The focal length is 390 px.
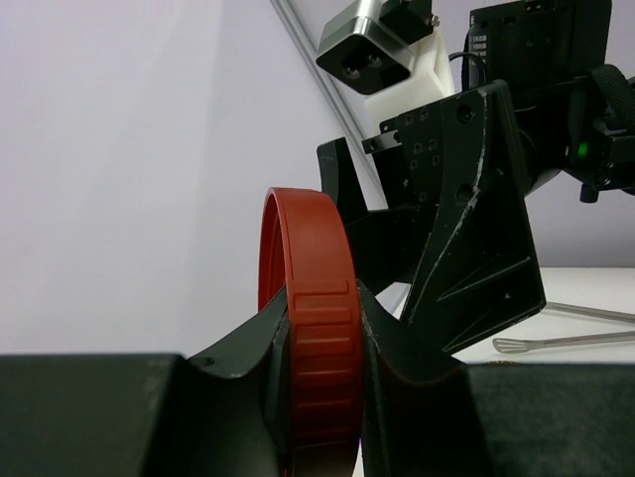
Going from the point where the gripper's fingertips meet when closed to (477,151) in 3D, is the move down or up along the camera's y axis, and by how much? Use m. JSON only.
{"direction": "up", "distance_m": 0.054}

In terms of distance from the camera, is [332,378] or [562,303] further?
[562,303]

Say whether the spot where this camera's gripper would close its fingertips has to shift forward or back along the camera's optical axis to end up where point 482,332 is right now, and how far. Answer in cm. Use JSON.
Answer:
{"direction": "forward", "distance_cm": 2.0}

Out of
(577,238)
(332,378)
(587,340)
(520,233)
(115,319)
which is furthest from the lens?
(577,238)

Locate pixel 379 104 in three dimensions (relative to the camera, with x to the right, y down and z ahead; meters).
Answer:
(0.033, -0.078, 0.227)

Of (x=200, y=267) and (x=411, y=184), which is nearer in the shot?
(x=411, y=184)

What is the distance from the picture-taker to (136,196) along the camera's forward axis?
2.070 feet

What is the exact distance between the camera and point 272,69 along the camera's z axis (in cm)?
81.4

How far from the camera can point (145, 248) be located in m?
0.636

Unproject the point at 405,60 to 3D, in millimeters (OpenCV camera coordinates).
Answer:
(43, -92, 198)

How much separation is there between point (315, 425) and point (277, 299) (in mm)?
37

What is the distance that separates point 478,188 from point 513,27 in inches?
4.61

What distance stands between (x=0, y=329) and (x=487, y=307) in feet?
2.020

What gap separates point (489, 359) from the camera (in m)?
0.711

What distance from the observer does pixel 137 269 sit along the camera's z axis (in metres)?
0.626

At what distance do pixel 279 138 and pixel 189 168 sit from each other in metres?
0.212

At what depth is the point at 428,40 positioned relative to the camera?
7.80 inches

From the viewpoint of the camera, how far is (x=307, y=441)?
3.94 inches

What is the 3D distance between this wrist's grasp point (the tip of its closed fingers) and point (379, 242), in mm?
107

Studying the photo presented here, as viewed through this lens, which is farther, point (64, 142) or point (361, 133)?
point (361, 133)

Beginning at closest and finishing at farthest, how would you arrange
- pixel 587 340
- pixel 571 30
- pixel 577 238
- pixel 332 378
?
pixel 332 378 → pixel 571 30 → pixel 587 340 → pixel 577 238

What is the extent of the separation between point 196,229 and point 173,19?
0.376m

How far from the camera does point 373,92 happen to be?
22.7cm

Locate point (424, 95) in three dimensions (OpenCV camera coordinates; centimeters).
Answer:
(5.4, -7.6, 20.6)

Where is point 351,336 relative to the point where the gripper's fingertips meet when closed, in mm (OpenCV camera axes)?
(7, 7, -47)

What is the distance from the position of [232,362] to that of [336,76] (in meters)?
0.188

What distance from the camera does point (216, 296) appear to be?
0.709 meters
